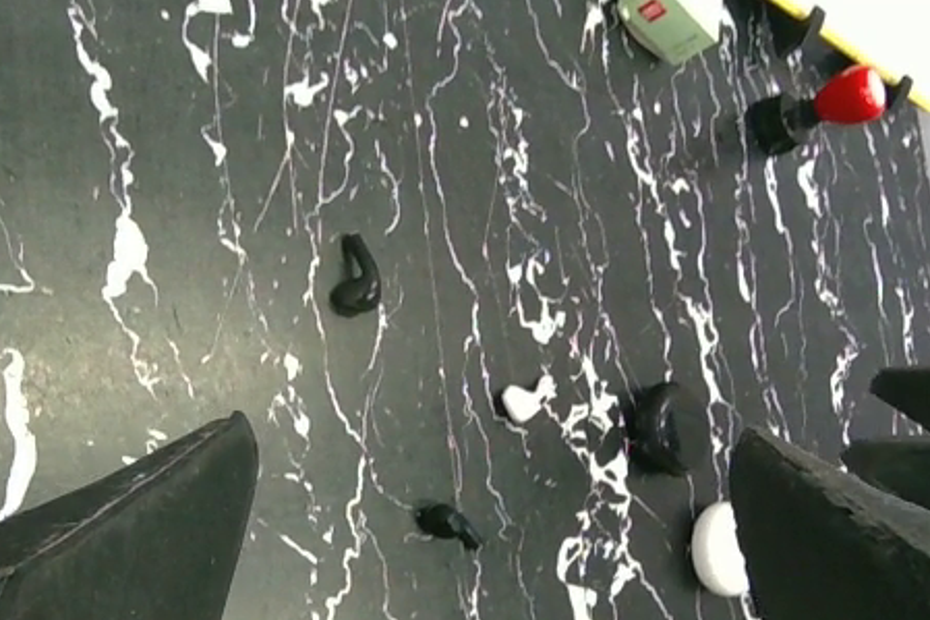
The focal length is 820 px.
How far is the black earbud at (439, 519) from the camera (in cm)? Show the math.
Actual size ≈ 2.9 cm
Edge pixels: (412, 511), (477, 532)
Size in pixels = √((477 - 412)² + (532 - 511)²) = 68 px
Depth = focal length × actual size / size in pixels = 820 × 2.9 / 68 = 35.0 cm
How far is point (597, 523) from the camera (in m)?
0.393
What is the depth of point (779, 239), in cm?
54.9
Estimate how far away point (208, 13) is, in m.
0.301
